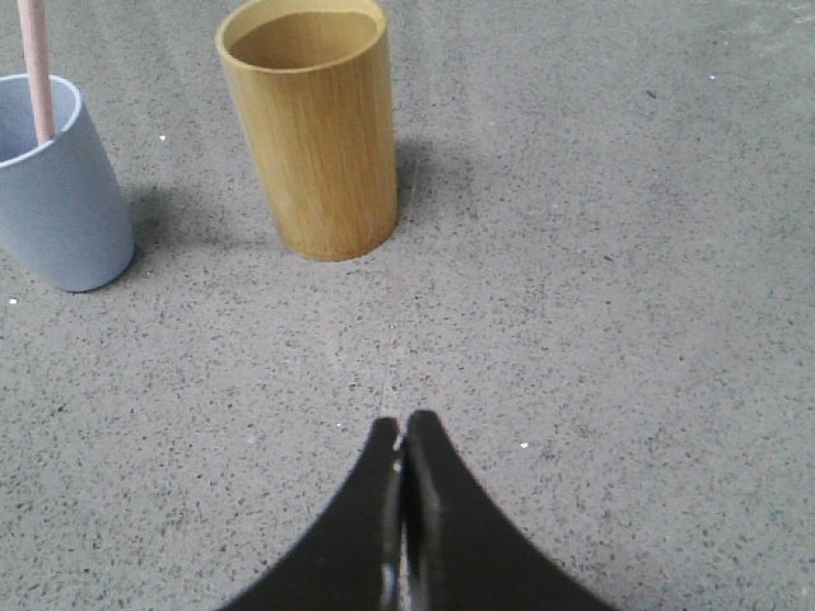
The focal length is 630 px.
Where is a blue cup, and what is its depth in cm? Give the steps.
Position in the image: (66, 228)
Edge pixels: (66, 80), (66, 289)
Span in the image = 289 - 80 = 209 px
True span ≈ 11.6 cm
Depth = focal length * true span / span in the image = 630 * 11.6 / 209 = 35.0 cm
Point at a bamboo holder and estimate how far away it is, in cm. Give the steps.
Position in the image: (270, 57)
Edge pixels: (244, 133), (393, 123)
Span in the image = sqrt((393 - 244)^2 + (133 - 123)^2) = 149 px
True span ≈ 7.9 cm
Depth = focal length * true span / span in the image = 630 * 7.9 / 149 = 33.4 cm
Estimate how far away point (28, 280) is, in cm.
38.2
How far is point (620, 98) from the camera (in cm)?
47.3
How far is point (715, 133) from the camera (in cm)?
44.3
